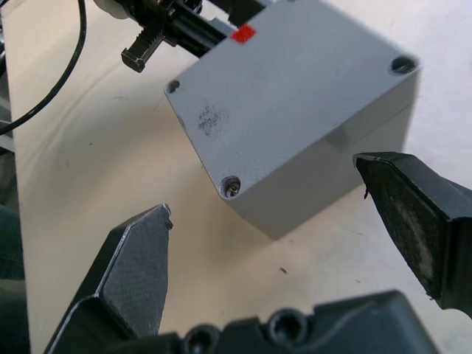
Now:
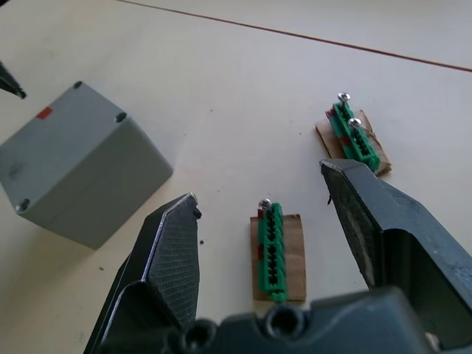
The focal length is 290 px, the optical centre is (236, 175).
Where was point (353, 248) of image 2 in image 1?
on the gripper
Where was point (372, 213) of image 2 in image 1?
on the gripper
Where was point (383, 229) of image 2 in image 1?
on the gripper
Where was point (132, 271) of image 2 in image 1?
on the gripper
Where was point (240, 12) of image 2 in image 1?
out of view
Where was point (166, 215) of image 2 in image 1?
on the gripper
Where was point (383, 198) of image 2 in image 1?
on the gripper
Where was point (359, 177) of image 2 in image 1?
on the gripper
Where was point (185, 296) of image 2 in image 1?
on the gripper
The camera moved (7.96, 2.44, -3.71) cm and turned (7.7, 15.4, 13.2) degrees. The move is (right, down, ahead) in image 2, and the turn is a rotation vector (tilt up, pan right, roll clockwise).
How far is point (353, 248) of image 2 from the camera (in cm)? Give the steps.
In image 1: it moves with the camera, so can't triangulate
Estimated depth ≈ 7.9 cm
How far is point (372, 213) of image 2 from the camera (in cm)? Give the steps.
In image 1: it moves with the camera, so can't triangulate
Estimated depth ≈ 6.7 cm
